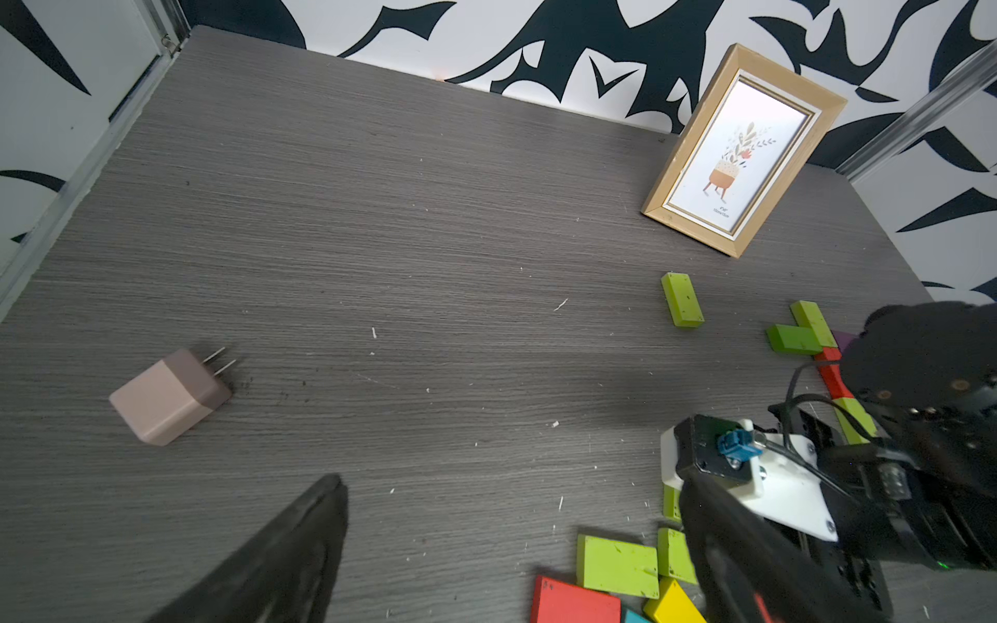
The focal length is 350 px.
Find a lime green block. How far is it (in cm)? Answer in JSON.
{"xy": [618, 567], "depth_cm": 25.2}
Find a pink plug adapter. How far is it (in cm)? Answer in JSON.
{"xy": [167, 398], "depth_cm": 22.3}
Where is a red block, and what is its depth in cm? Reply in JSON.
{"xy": [562, 602], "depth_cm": 23.4}
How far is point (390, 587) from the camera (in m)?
0.226
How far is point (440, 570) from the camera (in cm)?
23.7
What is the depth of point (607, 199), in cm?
46.8
